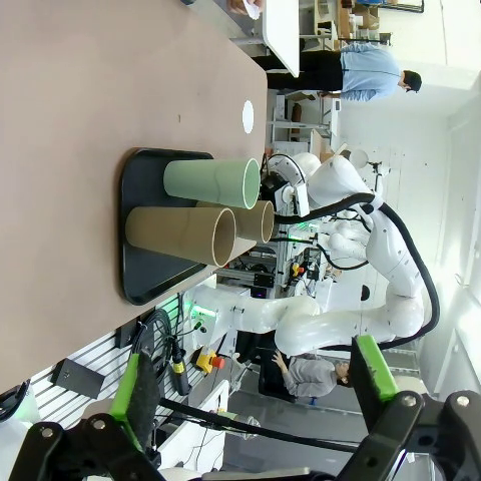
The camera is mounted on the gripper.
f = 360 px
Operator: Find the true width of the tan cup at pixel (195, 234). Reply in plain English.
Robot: The tan cup at pixel (195, 234) is roughly 7.2 centimetres across.
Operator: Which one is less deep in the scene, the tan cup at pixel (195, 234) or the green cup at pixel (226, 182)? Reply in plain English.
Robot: Out of the tan cup at pixel (195, 234) and the green cup at pixel (226, 182), closest to the camera is the tan cup.
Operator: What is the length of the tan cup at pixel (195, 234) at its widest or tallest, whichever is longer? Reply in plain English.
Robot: The longest side of the tan cup at pixel (195, 234) is approximately 17.0 centimetres.
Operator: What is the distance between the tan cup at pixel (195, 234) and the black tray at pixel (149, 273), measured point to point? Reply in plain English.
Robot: The distance from the tan cup at pixel (195, 234) to the black tray at pixel (149, 273) is 18.2 centimetres.
